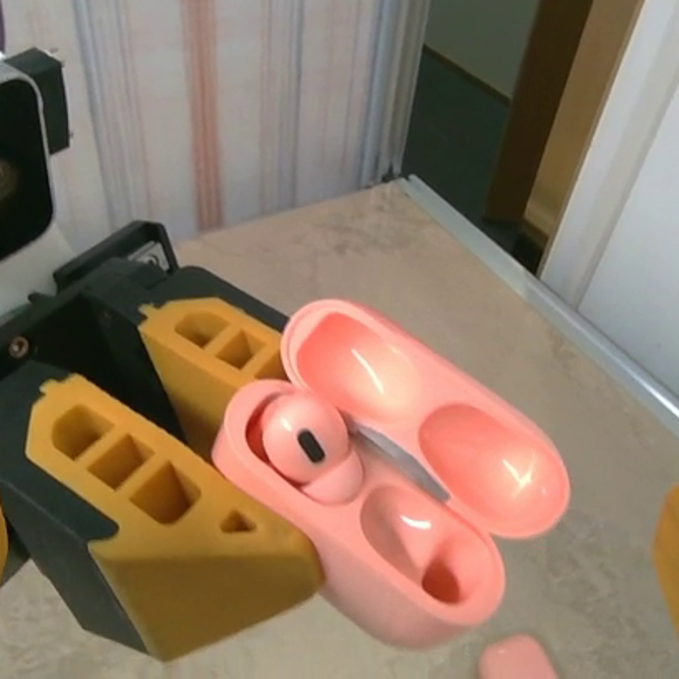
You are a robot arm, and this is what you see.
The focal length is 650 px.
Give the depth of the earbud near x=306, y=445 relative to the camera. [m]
Around 0.116 metres.
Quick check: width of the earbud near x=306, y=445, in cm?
Around 1.5 centimetres.
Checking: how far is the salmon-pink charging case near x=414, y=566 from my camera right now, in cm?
Around 11.5 centimetres.
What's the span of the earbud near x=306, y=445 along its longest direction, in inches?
Around 0.8 inches.
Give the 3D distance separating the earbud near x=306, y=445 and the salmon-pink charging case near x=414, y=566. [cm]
Around 2.9 centimetres.
